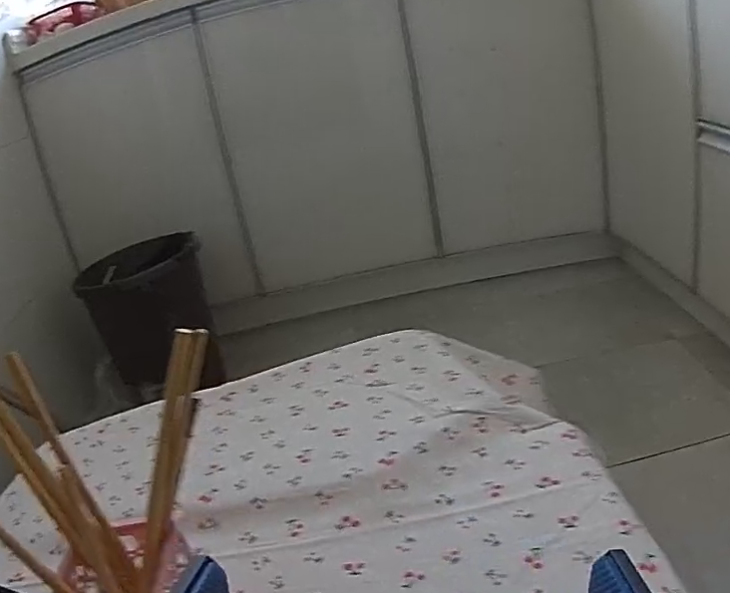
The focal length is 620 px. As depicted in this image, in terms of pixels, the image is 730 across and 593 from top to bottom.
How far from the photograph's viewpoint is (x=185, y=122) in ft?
3.93

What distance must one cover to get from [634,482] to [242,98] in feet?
3.28

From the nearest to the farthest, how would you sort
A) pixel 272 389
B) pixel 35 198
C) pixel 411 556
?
pixel 411 556
pixel 272 389
pixel 35 198

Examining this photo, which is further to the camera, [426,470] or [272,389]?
[272,389]

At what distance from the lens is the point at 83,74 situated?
3.723 feet

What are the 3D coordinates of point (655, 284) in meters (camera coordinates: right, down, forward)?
(0.634, -0.045, 1.250)

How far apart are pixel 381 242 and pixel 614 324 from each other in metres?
0.52

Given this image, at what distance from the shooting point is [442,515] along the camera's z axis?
1.371 feet

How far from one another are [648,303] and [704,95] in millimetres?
496

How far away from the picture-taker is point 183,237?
1.21m

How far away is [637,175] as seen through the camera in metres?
1.16

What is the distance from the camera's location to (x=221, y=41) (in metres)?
1.14

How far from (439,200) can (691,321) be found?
583 mm

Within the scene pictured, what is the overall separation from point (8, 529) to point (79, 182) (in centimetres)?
90.0

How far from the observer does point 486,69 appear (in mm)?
1208

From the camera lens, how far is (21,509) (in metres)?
0.52

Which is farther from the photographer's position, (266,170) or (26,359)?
(266,170)

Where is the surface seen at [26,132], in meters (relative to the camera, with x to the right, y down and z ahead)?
(-0.717, -0.379, 1.142)

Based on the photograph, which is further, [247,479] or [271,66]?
[271,66]

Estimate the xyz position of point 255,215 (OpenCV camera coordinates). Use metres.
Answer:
(-0.231, -0.175, 1.291)

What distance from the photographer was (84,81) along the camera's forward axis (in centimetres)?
113.9

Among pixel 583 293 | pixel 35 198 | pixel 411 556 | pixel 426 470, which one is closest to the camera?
pixel 411 556

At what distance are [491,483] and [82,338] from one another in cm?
106.3
